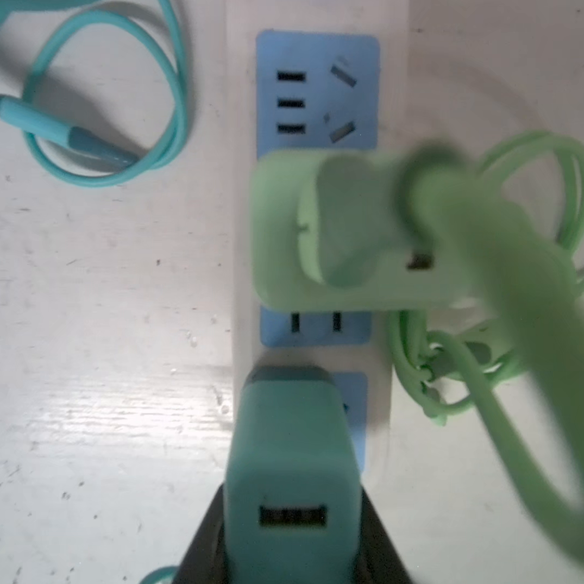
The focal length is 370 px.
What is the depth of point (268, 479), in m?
0.070
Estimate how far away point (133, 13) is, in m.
0.126
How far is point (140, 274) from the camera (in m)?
0.143
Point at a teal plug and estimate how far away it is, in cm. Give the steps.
Position in the image: (293, 456)
Edges: (223, 494), (362, 494)
Size in pixels = 362 - 223 = 139 px
Real size ≈ 2.7 cm
Distance = focal length * real size / size in pixels = 370 * 2.7 / 139 = 7.2 cm
